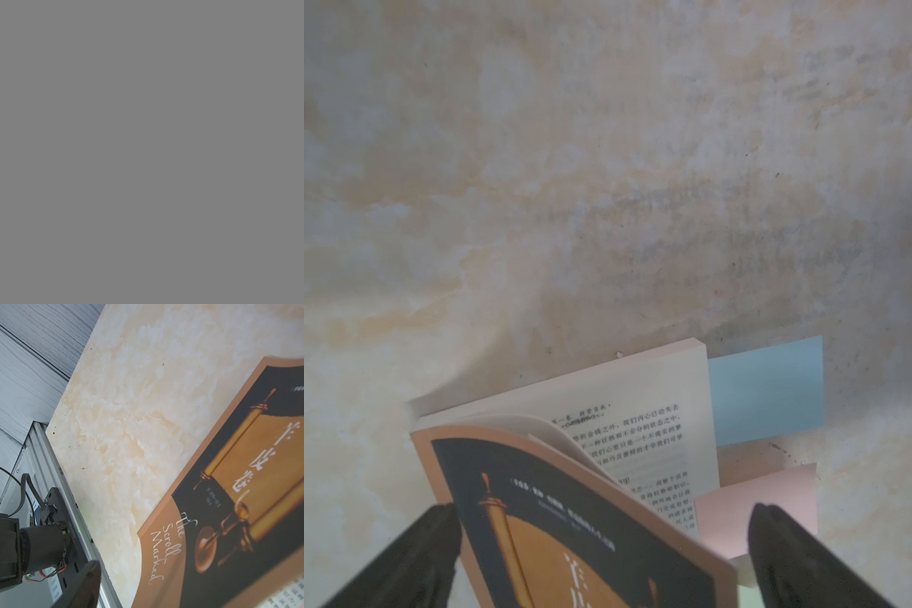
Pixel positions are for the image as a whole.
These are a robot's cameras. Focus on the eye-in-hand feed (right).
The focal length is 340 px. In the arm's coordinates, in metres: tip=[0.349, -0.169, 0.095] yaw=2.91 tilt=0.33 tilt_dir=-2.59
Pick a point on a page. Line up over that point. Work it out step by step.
Page: at (644, 437)
Going straight down, the gripper lands at: (552, 381)
Gap right in the image ≈ 0.050 m
Gap up in the image ≈ -0.034 m
Image right, in the arm's axes = (cos(yaw), sin(yaw)) = (cos(2.91), sin(2.91)) = (-0.973, 0.230)
Image up, in the arm's axes = (-sin(yaw), cos(yaw)) = (-0.230, -0.973)
Move = gap right × image right + gap up × image up = 0.050 × (-0.973, 0.230) + (-0.034) × (-0.230, -0.973) = (-0.041, 0.045) m
Target = tip + move = (0.349, -0.169) + (-0.041, 0.045) = (0.308, -0.124) m
Length of the move = √((-0.041)² + 0.045²) = 0.061 m
Lined up to begin with (within 0.02 m)? 0.061 ≥ 0.02, so no
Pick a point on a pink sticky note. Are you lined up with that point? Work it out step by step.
Pink sticky note: at (730, 514)
Going straight down, the gripper lands at: (552, 381)
Gap right in the image ≈ 0.111 m
Gap up in the image ≈ -0.096 m
Image right, in the arm's axes = (cos(yaw), sin(yaw)) = (cos(2.91), sin(2.91)) = (-0.973, 0.230)
Image up, in the arm's axes = (-sin(yaw), cos(yaw)) = (-0.230, -0.973)
Move = gap right × image right + gap up × image up = 0.111 × (-0.973, 0.230) + (-0.096) × (-0.230, -0.973) = (-0.086, 0.119) m
Target = tip + move = (0.349, -0.169) + (-0.086, 0.119) = (0.263, -0.050) m
Length of the move = √((-0.086)² + 0.119²) = 0.147 m
Lined up (within 0.02 m)? 0.147 ≥ 0.02, so no
